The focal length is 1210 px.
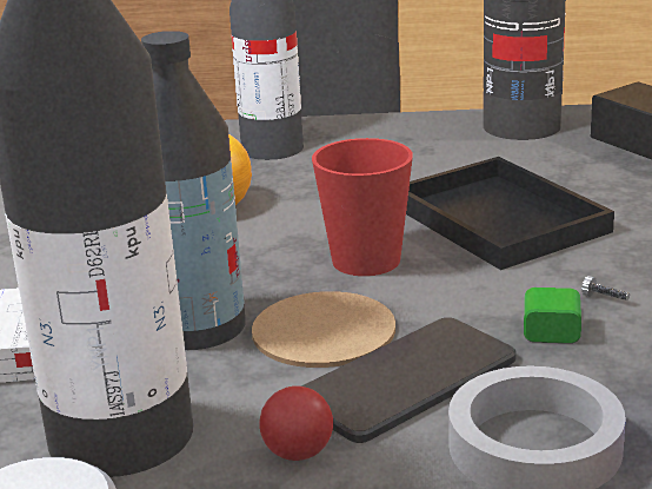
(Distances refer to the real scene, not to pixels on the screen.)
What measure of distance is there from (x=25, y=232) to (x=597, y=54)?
188.5 centimetres

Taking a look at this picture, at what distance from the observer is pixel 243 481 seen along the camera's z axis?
0.69 meters

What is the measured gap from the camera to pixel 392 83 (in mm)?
2431

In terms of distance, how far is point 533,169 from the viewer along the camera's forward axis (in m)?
1.08

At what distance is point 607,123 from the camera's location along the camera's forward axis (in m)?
1.12

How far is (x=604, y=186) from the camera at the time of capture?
104.1cm

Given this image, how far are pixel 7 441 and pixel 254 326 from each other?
18.8 cm

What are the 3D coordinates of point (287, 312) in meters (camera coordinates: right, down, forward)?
(-0.027, 0.048, 0.857)

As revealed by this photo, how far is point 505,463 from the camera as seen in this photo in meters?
0.66

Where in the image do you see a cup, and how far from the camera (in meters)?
(364,202), 0.875 meters

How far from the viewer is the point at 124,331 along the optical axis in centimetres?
66.2

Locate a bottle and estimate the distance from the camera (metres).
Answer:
(198, 197), 0.779 metres

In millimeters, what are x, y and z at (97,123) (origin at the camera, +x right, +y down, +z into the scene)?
(-115, -61, 610)

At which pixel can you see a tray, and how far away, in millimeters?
(505, 212), 995 millimeters

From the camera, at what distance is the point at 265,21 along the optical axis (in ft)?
3.54
